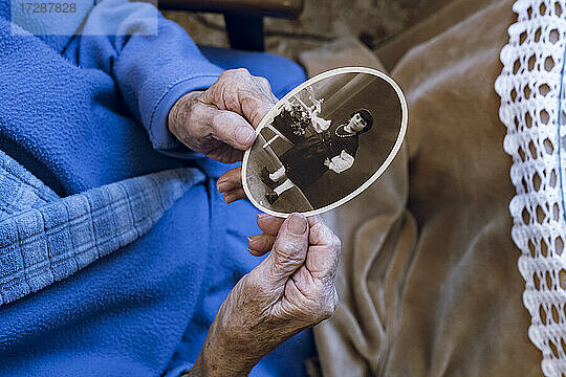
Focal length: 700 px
1. The surface at (91, 297) and the oval photograph at pixel (324, 142): distance (cm)? Just the number.
26.2
2. The oval photograph at pixel (324, 142) — depth (cm)? Just the number.
48.8
3. Please determine how far apart the surface at (49, 69) and the surface at (190, 113) are. In cm, please. Just the number.
14.2
